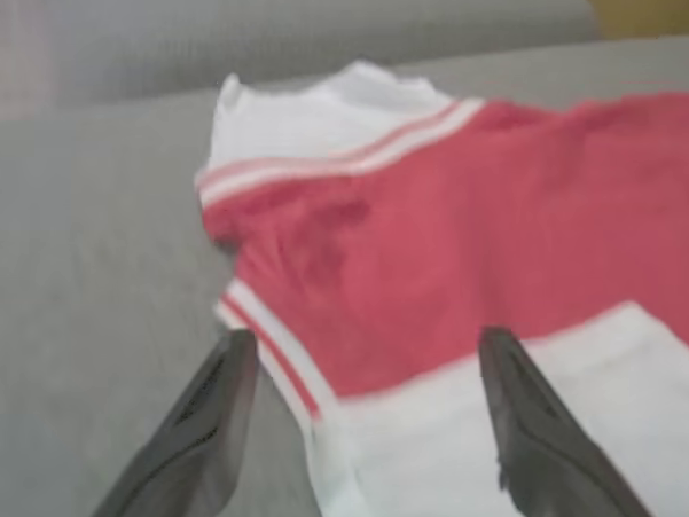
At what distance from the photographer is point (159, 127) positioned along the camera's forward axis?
0.265 meters

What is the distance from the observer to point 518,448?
0.258 feet

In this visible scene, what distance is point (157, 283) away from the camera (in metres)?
0.190

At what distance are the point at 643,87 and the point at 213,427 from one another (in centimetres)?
34.5

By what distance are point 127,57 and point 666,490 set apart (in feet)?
1.545

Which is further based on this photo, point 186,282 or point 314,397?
point 186,282

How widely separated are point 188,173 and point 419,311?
11.4 centimetres

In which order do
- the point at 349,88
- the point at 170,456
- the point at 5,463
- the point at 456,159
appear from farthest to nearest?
the point at 349,88 → the point at 456,159 → the point at 5,463 → the point at 170,456

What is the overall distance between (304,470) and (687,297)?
0.156m

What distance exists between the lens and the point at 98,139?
0.255 meters

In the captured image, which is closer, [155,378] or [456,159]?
[155,378]

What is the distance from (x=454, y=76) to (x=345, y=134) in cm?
10.0

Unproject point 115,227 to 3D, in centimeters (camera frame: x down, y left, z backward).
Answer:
(-1.1, 8.4, -20.9)

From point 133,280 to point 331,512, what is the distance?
0.102m

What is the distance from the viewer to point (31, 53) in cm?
107.1

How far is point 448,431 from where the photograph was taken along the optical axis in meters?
0.154

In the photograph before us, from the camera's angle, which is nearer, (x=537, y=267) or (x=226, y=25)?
(x=537, y=267)

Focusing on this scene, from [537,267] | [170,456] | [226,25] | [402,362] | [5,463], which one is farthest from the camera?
[226,25]

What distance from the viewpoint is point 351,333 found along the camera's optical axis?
0.180m

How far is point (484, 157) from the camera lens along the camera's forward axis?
0.252m

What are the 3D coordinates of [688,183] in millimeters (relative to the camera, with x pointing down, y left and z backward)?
(-35, -159, -255)

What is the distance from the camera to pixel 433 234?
0.216 meters

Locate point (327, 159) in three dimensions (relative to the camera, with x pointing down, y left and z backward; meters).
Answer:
(-0.043, 0.007, -0.248)
